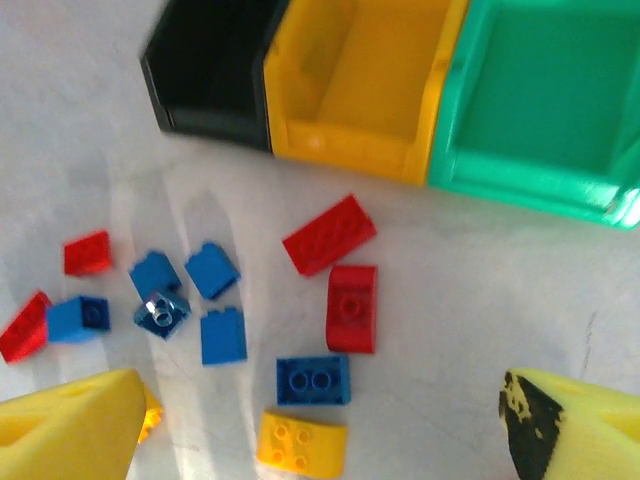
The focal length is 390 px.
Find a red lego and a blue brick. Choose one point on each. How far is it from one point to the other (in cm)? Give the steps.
Red lego: pixel (343, 227), depth ≈ 28.8 cm
Blue brick: pixel (312, 380), depth ≈ 26.4 cm
Gap across the image ≈ 10.6 cm
Depth gap = 28.8 - 26.4 = 2.4 cm
Total distance = √(gap across the image² + depth gap²) = √(10.6² + 2.4²) = 10.9 cm
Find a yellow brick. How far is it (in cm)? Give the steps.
Location: (301, 447)
Edges: (259, 438), (344, 455)
Apparent size = √((344 - 259)² + (455 - 438)²) = 87 px
Actual size ≈ 5.9 cm
Distance = focal length × actual size / apparent size = 390 × 5.9 / 87 = 26.4 cm
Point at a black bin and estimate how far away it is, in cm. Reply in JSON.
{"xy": [203, 57], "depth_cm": 36.6}
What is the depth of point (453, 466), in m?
0.245
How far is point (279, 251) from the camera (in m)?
0.321
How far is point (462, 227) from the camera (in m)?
0.280
